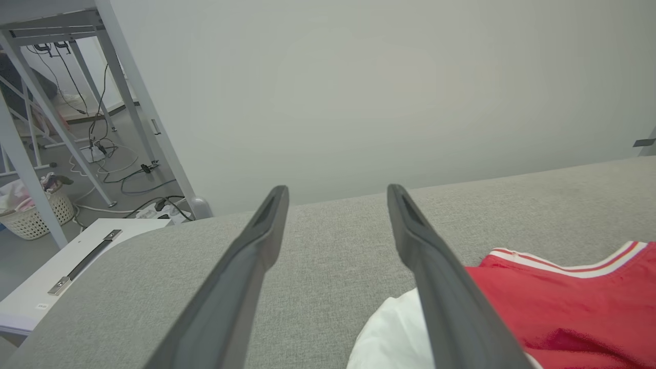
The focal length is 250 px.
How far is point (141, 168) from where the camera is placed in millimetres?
1378

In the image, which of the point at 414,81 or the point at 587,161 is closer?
the point at 414,81

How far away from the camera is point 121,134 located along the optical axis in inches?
75.42

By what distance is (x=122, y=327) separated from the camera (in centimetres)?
23.8

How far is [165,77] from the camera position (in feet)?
1.55

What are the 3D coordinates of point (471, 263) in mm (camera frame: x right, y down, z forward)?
(149, 90, 256)

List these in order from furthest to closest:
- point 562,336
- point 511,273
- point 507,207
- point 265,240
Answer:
point 507,207 > point 511,273 > point 562,336 > point 265,240

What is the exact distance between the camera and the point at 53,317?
0.27 meters

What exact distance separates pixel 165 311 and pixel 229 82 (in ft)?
1.30

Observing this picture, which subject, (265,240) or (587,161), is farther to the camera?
(587,161)

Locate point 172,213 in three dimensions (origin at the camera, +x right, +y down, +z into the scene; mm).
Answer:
(-592, 144, 949)

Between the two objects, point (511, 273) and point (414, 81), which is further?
point (414, 81)

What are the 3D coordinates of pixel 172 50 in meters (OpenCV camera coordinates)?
(-0.281, -0.229, 0.447)

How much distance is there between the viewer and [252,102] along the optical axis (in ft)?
1.65

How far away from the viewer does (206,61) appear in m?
0.46

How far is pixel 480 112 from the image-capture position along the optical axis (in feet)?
1.75

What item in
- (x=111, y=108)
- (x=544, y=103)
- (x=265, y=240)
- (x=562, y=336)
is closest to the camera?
(x=265, y=240)

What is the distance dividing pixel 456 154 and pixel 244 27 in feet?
1.70

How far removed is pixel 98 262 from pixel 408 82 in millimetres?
598

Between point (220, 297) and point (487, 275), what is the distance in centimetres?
24.8

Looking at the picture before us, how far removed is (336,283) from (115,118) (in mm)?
2960

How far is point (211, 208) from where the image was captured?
0.65 metres

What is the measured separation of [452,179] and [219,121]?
560 mm
